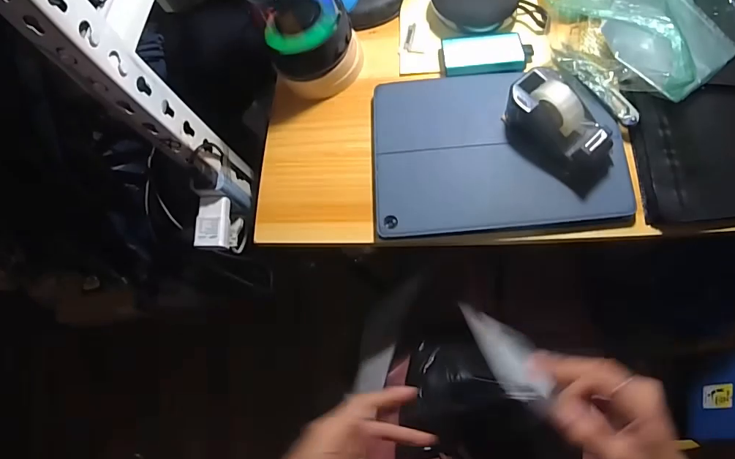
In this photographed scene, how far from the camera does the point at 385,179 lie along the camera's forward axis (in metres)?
0.415

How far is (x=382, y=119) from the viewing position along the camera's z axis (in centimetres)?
43.2

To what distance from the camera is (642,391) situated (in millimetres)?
236

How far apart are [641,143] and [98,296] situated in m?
1.066

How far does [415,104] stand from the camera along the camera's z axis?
428mm

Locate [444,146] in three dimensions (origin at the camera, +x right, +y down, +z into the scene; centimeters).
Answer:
(7.1, -7.8, 41.0)

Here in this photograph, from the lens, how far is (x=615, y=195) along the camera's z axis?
361 millimetres

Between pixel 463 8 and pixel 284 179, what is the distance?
25.5cm

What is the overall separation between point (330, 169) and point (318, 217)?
0.158ft

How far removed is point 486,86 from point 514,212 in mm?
134

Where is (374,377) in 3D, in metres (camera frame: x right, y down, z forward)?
(0.005, 0.169, 0.497)

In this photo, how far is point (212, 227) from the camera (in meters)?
0.439

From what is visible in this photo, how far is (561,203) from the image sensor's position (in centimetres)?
37.0

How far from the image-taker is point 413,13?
0.465 m

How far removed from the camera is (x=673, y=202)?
13.54 inches

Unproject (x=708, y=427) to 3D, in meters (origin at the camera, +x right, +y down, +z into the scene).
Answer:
(0.503, 0.318, 0.488)

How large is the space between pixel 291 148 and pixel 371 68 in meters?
0.122
